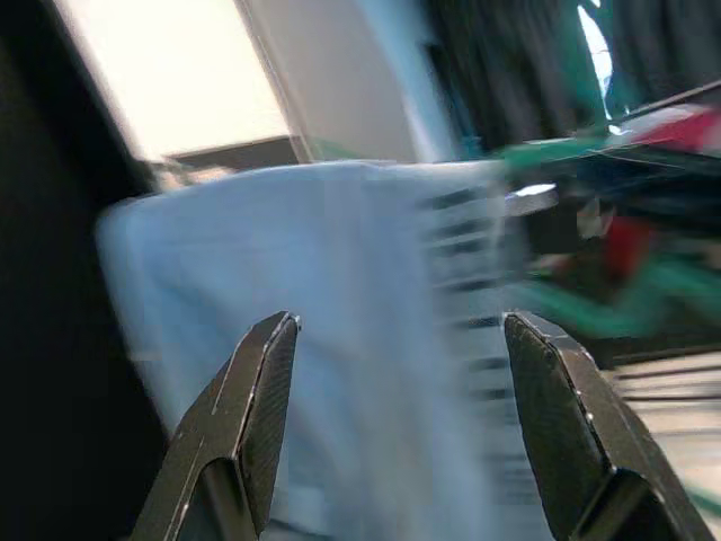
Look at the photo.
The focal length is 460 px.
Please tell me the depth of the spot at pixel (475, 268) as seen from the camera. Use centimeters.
Approx. 15.8 centimeters
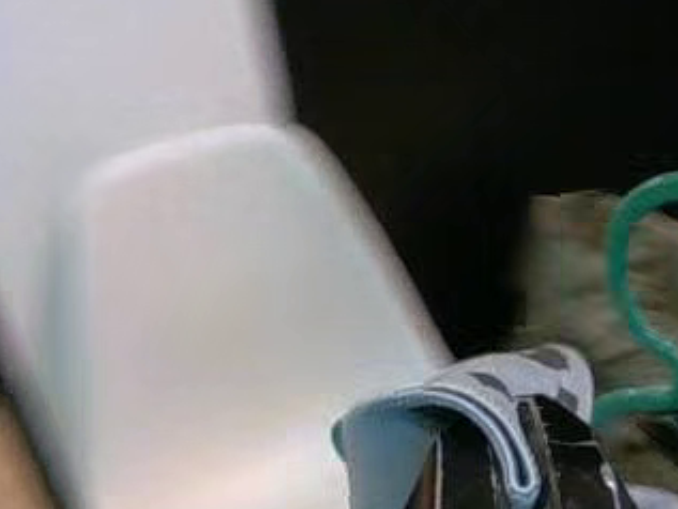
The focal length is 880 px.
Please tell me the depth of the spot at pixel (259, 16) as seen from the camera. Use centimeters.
Approx. 90.2 centimeters
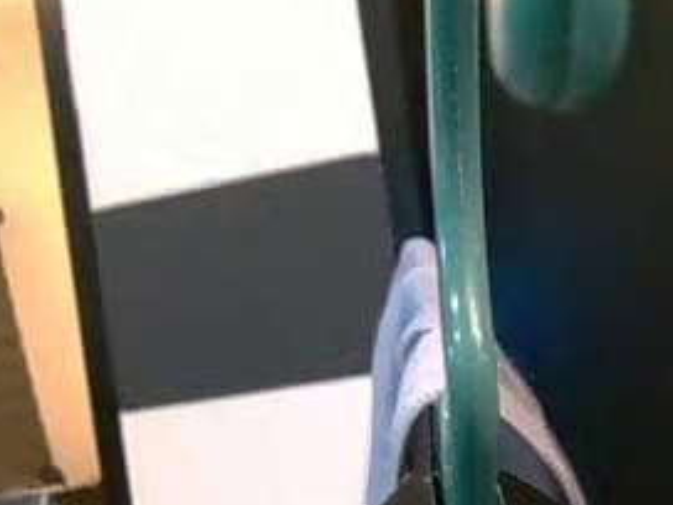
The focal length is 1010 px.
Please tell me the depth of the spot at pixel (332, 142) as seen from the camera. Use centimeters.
Approx. 104.7 centimeters
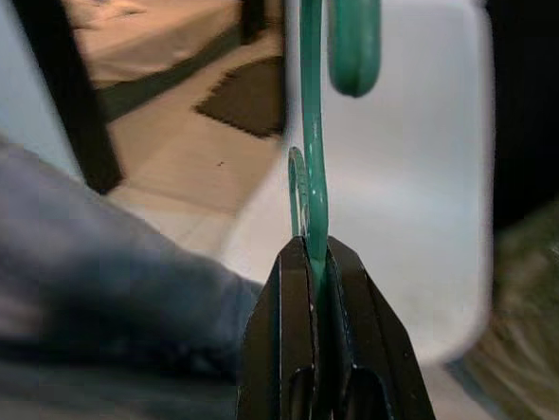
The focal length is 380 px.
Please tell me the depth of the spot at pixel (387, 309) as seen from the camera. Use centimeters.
Approx. 7.9 centimeters
